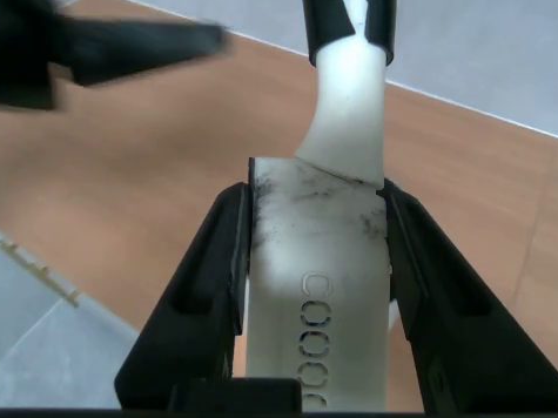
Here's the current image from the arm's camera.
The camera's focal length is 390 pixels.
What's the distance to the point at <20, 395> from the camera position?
1159 millimeters from the camera.
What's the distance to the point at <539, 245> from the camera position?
461 millimeters from the camera.
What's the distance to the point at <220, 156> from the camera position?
598 millimeters from the camera.
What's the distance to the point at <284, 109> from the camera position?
665 millimeters from the camera.
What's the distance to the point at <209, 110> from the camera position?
676 millimeters from the camera.
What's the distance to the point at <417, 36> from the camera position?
568 millimeters from the camera.
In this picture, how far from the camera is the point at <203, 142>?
It's roughly 624 millimeters from the lens.
